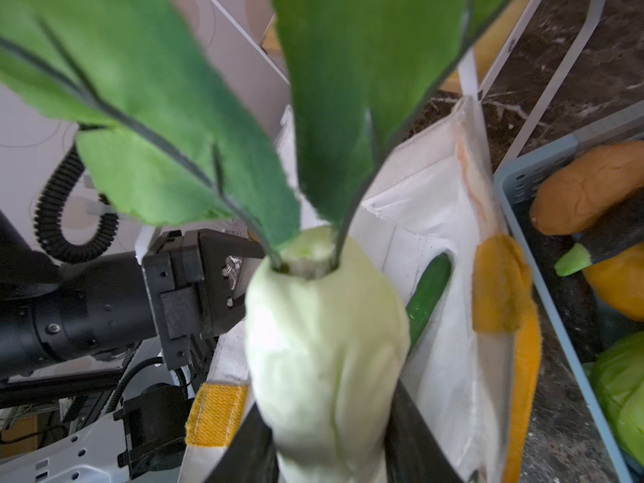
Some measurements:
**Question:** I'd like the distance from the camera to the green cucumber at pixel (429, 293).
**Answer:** 305mm

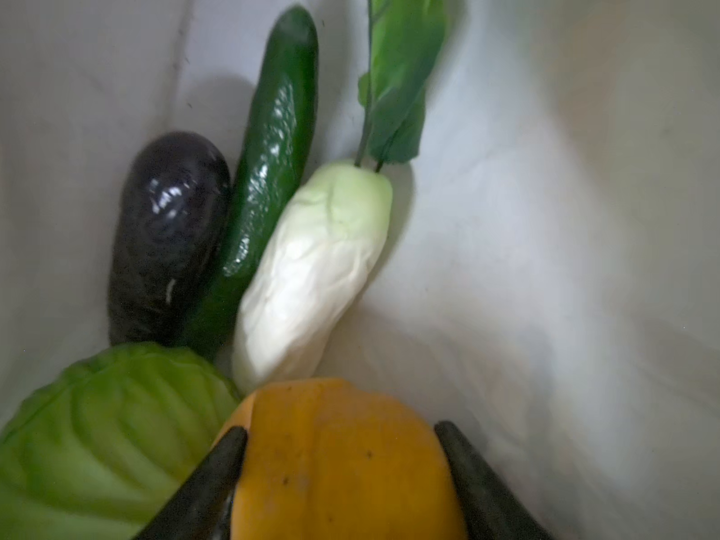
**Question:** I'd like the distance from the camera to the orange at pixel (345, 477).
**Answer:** 69mm

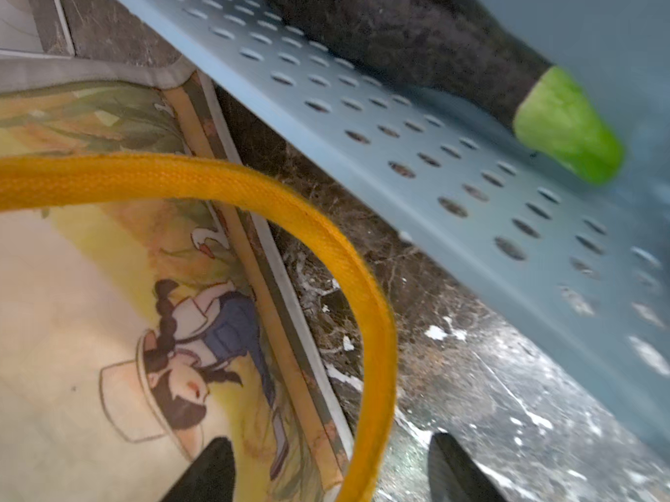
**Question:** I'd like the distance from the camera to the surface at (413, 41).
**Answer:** 111mm

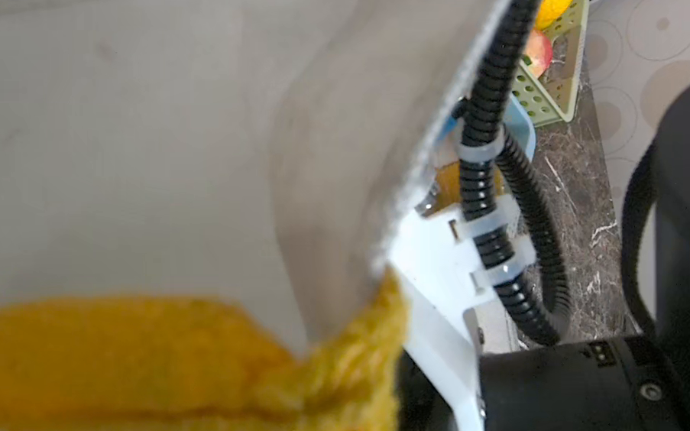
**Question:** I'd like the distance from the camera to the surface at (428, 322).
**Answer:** 149mm

